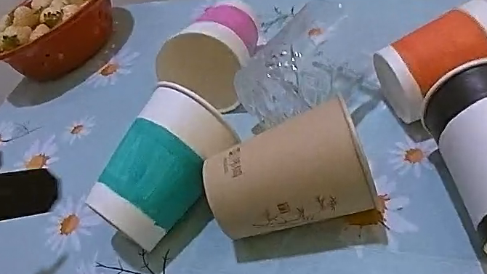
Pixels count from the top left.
If the robot picked up the teal cup at 158,176, which horizontal direction would it need to carry it to reach the brown cup at 296,172?
Answer:
right
Does the brown cup at 296,172 measure wider than 3cm?
Answer:
yes
